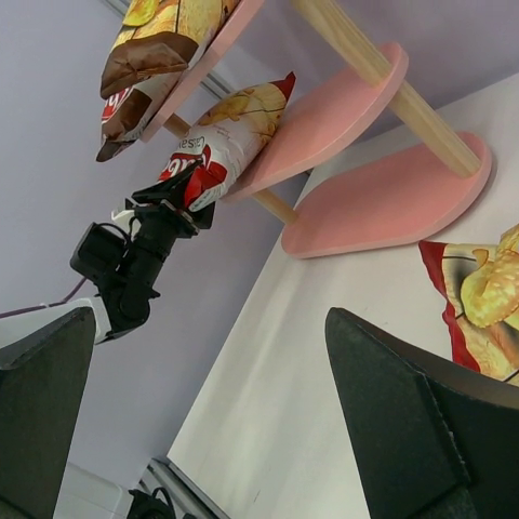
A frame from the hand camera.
Which way should the gripper move sideways to back away from the wooden post @ (324, 15), left or right, from the camera's view?
Answer: left
Annotating this image, I draw a line starting at the wooden post @ (324, 15) and ending at the gripper. Does it head right or left?
Answer: left
